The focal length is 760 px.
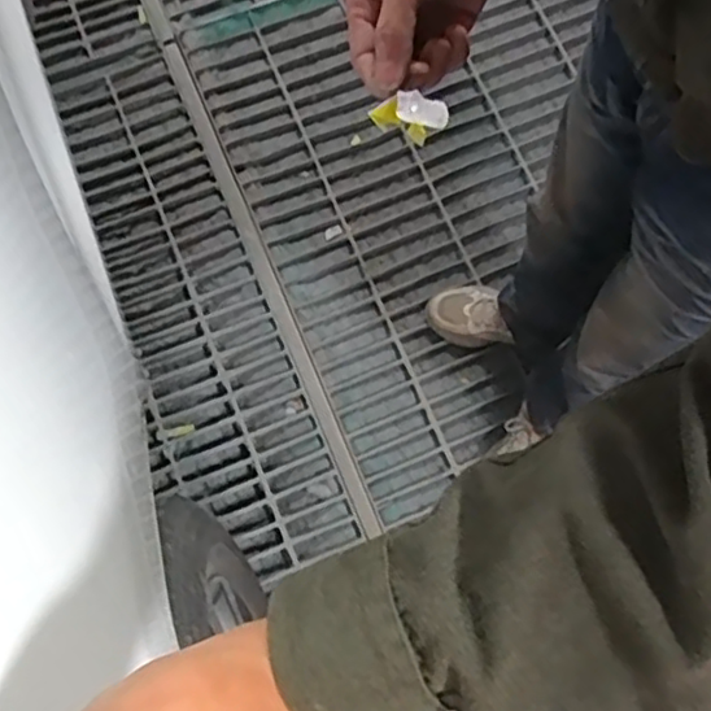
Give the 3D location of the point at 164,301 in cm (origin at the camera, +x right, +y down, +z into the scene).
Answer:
(-35.5, -10.0, 141.8)

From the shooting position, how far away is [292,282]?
4.620ft

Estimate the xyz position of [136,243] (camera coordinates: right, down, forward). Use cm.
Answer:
(-41.3, -21.2, 143.9)

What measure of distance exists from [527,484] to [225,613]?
73.6cm

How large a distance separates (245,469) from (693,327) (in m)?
0.843

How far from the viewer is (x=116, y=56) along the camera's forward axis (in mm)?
1508

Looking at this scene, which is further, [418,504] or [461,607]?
[418,504]

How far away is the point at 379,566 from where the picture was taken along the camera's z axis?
0.298 m

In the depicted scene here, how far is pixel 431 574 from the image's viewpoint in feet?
0.925

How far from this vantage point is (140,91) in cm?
148.8

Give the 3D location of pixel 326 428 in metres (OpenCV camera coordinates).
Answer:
(-0.052, 0.130, 1.357)

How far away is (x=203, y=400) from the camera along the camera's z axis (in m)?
1.360

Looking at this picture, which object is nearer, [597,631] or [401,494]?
[597,631]

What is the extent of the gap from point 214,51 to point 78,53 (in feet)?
0.876

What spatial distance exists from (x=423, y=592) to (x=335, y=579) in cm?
3.9

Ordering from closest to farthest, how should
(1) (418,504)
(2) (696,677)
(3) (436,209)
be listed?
1. (2) (696,677)
2. (1) (418,504)
3. (3) (436,209)

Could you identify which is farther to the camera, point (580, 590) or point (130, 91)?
point (130, 91)

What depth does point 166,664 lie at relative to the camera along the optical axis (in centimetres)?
30.0

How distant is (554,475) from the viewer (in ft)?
0.942

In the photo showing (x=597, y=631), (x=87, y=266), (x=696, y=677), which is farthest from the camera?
(x=87, y=266)

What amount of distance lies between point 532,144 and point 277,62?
21.01 inches

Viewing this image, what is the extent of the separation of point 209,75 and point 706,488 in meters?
1.440

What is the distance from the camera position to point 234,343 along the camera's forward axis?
4.555 ft
